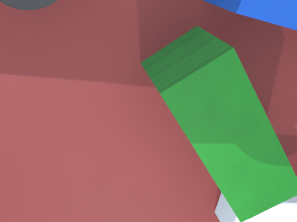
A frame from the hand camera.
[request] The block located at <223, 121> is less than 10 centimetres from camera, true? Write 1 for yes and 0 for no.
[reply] 0
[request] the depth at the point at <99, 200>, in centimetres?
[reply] About 27.2 centimetres.
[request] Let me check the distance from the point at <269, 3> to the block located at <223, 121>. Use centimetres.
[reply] 6.0 centimetres
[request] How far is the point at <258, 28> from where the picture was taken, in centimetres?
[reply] Close to 24.2 centimetres.
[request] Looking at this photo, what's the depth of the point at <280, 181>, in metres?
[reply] Approximately 0.223 metres.
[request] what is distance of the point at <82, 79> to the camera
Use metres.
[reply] 0.230 metres.
